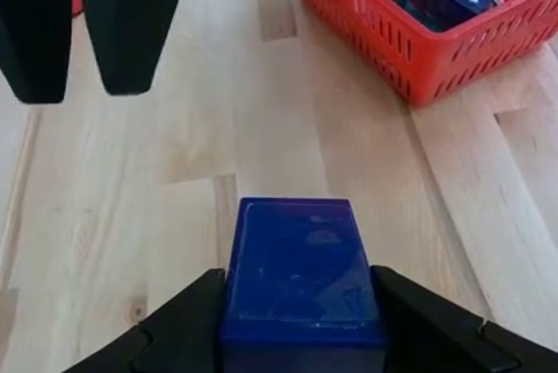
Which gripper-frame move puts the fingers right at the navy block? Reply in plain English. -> 2 mm left, 7 mm up and 13 mm back from the fingertips.
